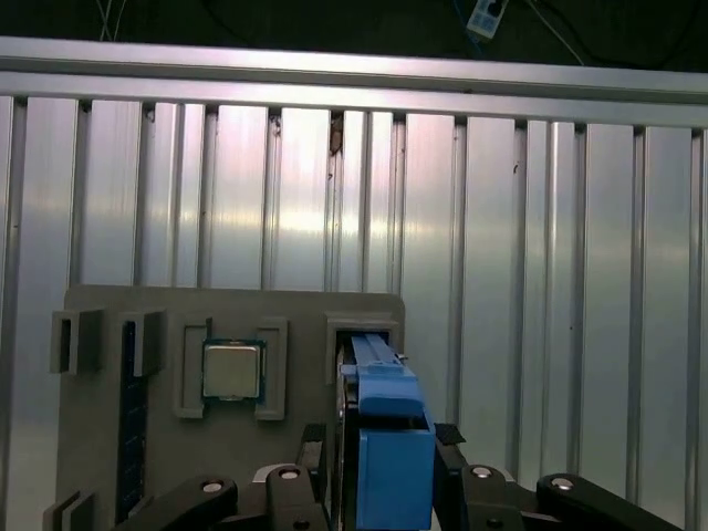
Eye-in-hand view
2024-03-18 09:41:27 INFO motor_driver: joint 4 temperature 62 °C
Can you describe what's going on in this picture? A black robot gripper is at a grey fixture board, with a blue piece between its fingers next to a slot in the board. The board also holds a square chip with a metal lid and a dark, narrow strip standing in a holder. It all rests on a ribbed, silvery metal surface, with a dark area and some cables beyond the far edge.
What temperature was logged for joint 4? 62 °C
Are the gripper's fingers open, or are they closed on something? Closed around a blue piece
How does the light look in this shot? Rather dim, with bright reflections on the metal
What's the depth of the point @ [389, 444] in this frame? about 116 mm
